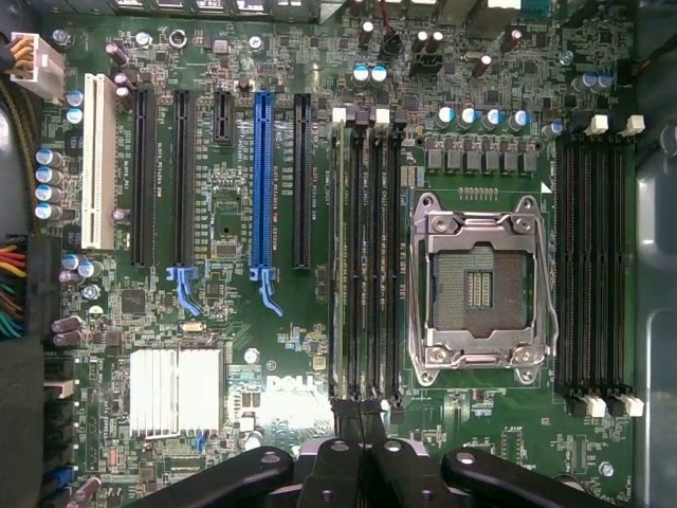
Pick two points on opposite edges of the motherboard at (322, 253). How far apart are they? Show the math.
Physical span ≈ 30.7 cm
Edges: (63, 256), (633, 251)
Apparent span = √((633 - 63)² + (256 - 251)²) = 570 px
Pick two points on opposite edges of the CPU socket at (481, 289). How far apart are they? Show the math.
Physical span ≈ 8.3 cm
Edges: (480, 213), (483, 367)
Apparent span = √((483 - 480)² + (367 - 213)²) = 154 px
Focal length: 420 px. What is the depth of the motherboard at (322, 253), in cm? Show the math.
Distance from the camera = focal length · physical span / apparent span = 420 · 30.7 / 570 = 22.6 cm
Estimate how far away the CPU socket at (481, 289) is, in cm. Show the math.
Distance from the camera = focal length · physical span / apparent span = 420 · 8.3 / 154 = 22.6 cm
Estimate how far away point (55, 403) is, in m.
0.21
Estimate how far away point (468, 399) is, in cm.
22.7
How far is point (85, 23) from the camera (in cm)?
21.7
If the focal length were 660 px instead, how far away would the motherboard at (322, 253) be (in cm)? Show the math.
Distance from the camera = focal length · physical span / apparent span = 660 · 30.7 / 570 = 35.5 cm
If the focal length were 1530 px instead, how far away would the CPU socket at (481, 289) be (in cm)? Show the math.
Distance from the camera = focal length · physical span / apparent span = 1530 · 8.3 / 154 = 82.5 cm
